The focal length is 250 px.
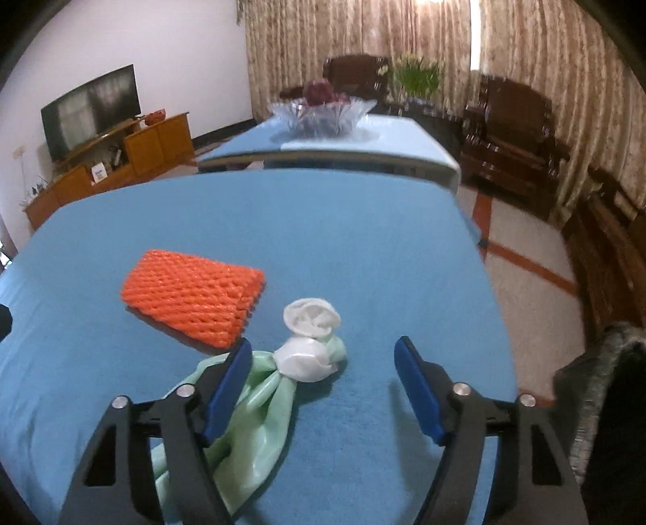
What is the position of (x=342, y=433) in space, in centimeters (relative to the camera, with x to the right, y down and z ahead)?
(1.1, 8.4, 11.2)

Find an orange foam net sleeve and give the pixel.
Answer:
(194, 296)

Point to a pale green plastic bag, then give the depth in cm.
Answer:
(250, 399), 10.9 cm

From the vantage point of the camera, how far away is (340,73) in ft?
6.506

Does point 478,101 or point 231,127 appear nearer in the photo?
point 478,101

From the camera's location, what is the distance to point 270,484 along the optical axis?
91 mm

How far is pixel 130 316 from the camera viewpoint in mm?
170

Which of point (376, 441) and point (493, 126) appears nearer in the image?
point (376, 441)

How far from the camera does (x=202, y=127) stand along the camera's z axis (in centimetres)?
263.6

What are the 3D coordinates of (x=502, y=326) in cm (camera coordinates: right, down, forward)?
(13.8, 4.0, 15.2)

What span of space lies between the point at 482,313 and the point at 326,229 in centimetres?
16.2

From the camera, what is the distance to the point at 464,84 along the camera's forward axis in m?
1.521

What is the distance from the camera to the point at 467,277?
19.1cm

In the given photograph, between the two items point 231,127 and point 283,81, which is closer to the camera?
point 283,81

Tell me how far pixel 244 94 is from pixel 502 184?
360.2cm

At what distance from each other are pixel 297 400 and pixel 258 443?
3.5 centimetres

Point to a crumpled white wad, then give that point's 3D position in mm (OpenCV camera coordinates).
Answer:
(310,343), at (-6, 35, 126)

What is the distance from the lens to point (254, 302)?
0.178 m

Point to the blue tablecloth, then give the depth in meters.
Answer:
[343,225], 0.247 meters

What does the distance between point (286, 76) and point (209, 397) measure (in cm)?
365.2

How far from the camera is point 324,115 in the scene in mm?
454
